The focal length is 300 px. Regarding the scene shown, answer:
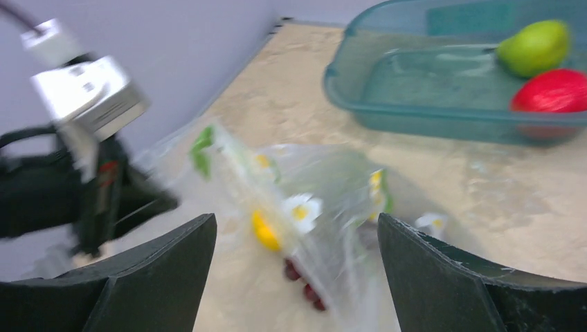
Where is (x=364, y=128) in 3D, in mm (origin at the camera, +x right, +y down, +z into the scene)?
(106, -68, 488)

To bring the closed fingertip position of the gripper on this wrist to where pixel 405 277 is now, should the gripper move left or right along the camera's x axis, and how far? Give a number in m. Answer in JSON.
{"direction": "right", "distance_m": 0.041}

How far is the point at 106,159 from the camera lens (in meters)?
0.209

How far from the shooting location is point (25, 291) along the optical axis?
4.6 cm

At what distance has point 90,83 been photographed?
18.1cm

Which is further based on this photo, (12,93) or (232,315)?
(12,93)

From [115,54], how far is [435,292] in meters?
0.653

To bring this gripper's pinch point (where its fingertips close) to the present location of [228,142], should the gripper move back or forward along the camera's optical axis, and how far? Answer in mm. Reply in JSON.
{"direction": "forward", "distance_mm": 104}

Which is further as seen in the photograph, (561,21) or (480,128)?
(561,21)

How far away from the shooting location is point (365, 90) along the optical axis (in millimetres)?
533

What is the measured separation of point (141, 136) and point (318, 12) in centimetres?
49.4

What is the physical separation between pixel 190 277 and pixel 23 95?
0.562 m

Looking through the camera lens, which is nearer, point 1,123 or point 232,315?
point 232,315

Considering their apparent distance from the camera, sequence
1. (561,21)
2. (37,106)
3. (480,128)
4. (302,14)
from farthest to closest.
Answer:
1. (302,14)
2. (37,106)
3. (561,21)
4. (480,128)

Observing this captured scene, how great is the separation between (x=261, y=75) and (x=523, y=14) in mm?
478

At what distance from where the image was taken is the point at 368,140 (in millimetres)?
472

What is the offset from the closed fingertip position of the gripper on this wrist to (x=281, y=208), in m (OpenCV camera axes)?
(-0.011, 0.002, 0.076)

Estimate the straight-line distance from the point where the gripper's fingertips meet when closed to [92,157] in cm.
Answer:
15.1

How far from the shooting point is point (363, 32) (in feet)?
1.708

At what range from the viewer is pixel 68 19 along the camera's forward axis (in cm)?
48.6

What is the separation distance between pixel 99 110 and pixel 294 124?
38.9 cm

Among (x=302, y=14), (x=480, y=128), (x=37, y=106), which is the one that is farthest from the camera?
(x=302, y=14)

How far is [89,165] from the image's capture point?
0.668 feet

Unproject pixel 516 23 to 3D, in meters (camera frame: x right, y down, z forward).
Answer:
(0.329, -0.223, 0.450)

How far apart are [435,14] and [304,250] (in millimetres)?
470

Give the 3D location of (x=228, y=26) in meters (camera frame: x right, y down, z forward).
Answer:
(-0.170, -0.344, 0.716)

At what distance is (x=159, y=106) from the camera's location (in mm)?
650
